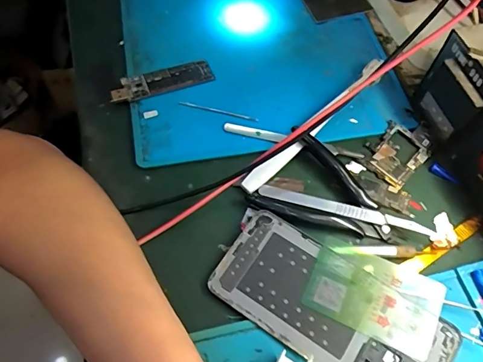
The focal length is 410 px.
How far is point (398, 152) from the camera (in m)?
0.350
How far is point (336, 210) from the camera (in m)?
0.317
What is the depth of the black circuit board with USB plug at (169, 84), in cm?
37.6
